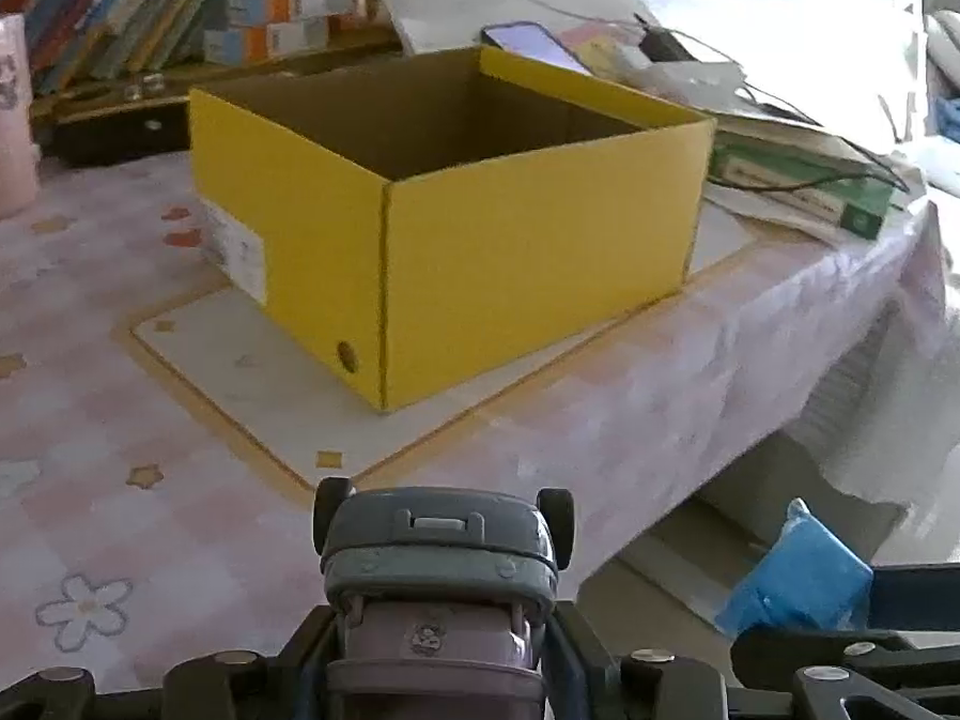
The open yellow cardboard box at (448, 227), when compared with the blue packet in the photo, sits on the left.
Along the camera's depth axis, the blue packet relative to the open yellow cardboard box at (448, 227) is closer.
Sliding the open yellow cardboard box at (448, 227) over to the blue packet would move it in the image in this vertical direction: down.
